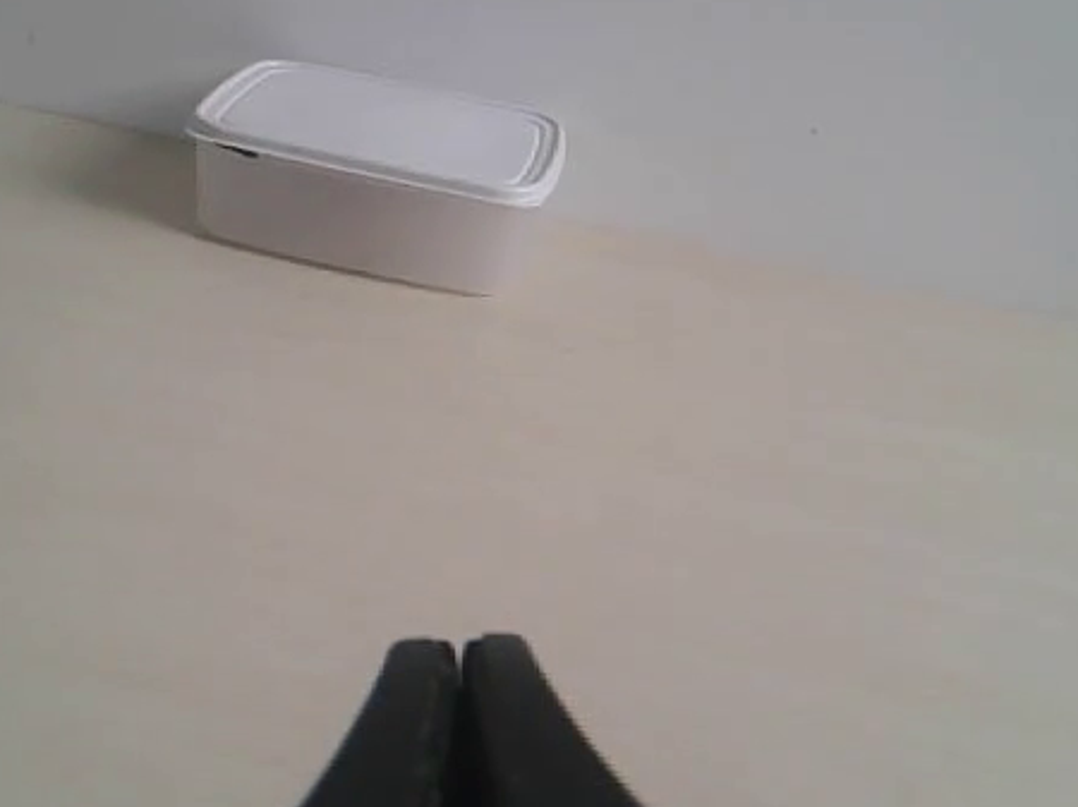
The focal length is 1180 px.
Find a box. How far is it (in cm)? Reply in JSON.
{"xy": [379, 178], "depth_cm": 58.0}
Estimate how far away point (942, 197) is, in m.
0.667
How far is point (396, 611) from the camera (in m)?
0.407
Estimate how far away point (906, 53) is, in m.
0.626
